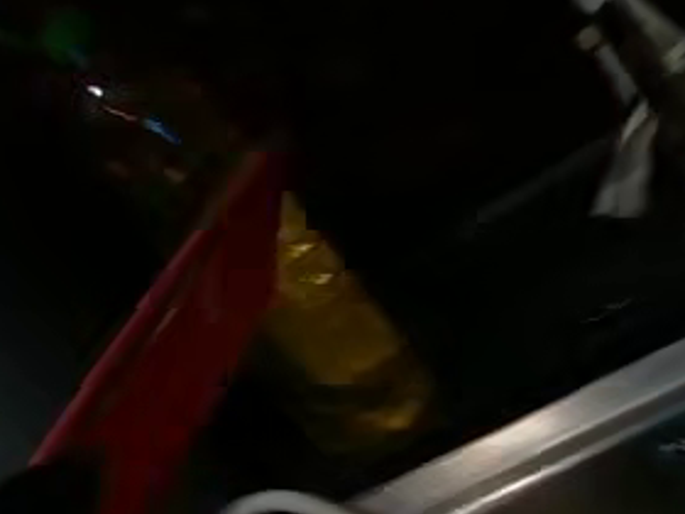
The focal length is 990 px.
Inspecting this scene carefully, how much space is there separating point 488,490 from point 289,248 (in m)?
0.152

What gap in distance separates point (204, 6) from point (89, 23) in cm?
6.4

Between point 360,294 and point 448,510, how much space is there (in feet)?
0.376

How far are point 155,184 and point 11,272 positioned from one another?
88 mm

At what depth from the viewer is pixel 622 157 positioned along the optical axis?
40.8 cm

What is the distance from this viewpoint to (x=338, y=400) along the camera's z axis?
51.7 centimetres

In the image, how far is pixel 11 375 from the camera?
486mm

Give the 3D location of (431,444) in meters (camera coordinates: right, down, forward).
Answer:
(0.043, 0.092, 0.477)

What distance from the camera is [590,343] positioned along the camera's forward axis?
452 mm

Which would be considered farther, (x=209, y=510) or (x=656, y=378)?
(x=209, y=510)

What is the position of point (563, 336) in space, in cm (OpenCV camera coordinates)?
(10.5, 3.8, 47.0)

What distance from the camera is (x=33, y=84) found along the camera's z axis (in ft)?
1.620

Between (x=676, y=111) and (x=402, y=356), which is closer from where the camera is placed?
(x=676, y=111)

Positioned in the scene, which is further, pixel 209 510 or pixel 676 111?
pixel 209 510

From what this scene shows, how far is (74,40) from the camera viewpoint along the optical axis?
0.478m

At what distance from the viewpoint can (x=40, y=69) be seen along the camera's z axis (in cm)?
48.5

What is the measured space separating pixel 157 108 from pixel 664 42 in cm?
23.1

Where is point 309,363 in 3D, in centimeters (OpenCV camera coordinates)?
(-1.8, 5.6, 51.7)

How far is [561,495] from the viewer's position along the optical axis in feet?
1.429

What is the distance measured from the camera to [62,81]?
19.09 inches

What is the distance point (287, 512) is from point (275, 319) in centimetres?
10.2
